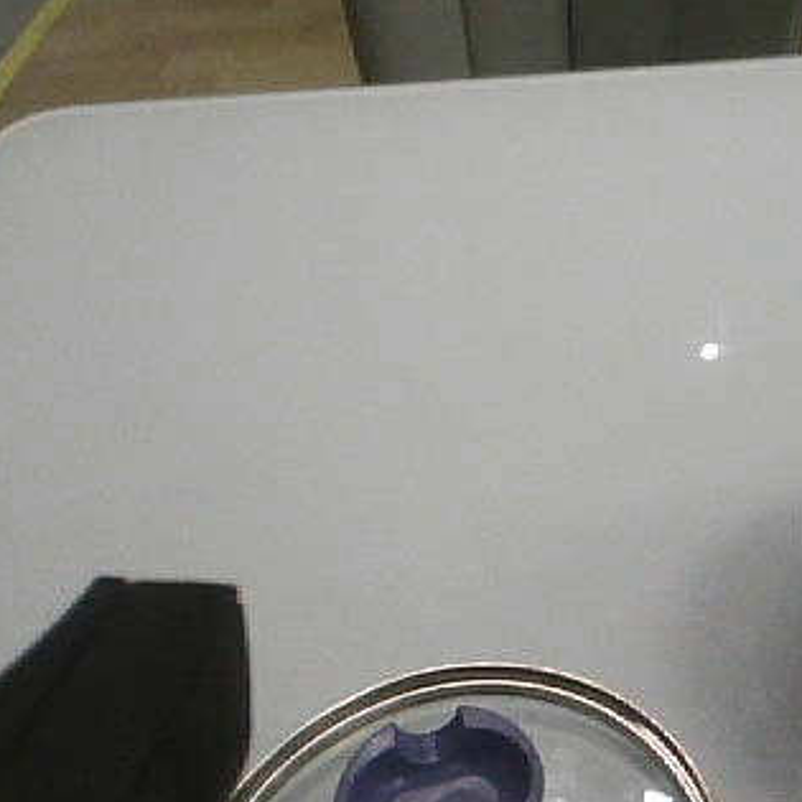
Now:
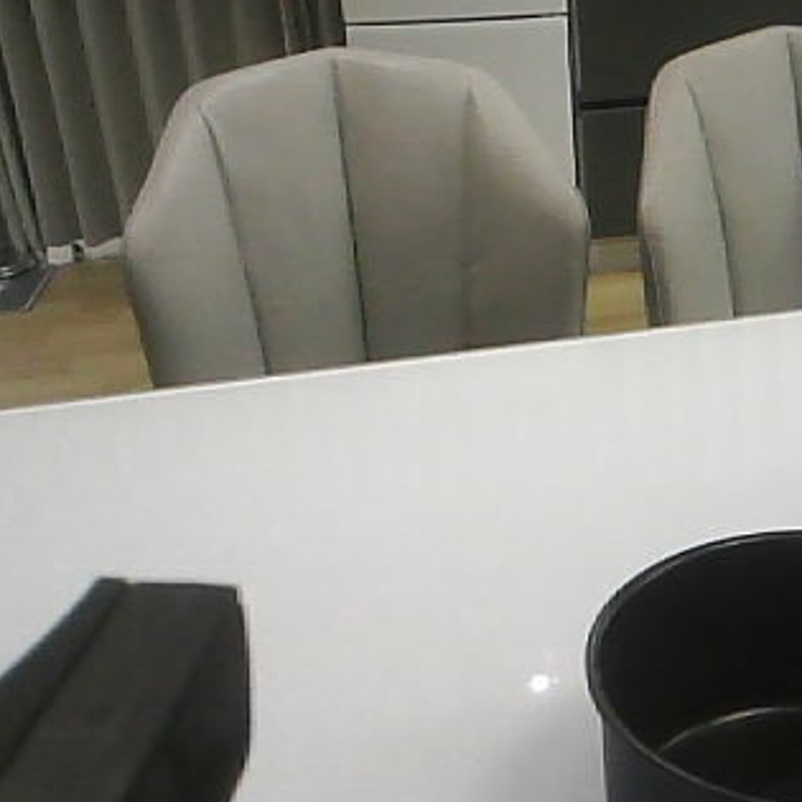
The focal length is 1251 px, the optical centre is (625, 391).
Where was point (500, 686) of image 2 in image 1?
[702, 480]
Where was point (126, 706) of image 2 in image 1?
on the gripper
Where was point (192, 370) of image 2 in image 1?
[391, 41]
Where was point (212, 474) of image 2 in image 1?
[414, 195]
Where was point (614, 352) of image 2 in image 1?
out of view
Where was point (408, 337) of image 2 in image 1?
[616, 15]
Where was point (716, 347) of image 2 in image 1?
out of view
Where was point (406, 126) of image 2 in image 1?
out of view
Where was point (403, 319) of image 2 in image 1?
out of view
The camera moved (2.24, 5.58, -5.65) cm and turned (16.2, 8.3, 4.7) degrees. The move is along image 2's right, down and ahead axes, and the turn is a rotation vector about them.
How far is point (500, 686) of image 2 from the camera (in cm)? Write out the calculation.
In image 1: (702, 480)
Lens distortion: small
Corrected for the turn = (702, 480) rotated by (-16.2, -8.3, -4.7) degrees = (541, 854)
Parallax in y = 854 - 686 = 168 px
Pixels from centre = 854 - 391 = 463 px
Depth = (focal length × move down - pixels from centre × move ahead) / parallax = (1251 × 5.58 - 463 × (-5.65)) / 168 = (6980.58 - (-2615.95)) / 168 = 9596.53 / 168 = 57.1 cm
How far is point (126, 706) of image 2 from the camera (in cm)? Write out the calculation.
In image 1: it moves with the camera, so can't triangulate
Estimated depth ≈ 9.4 cm
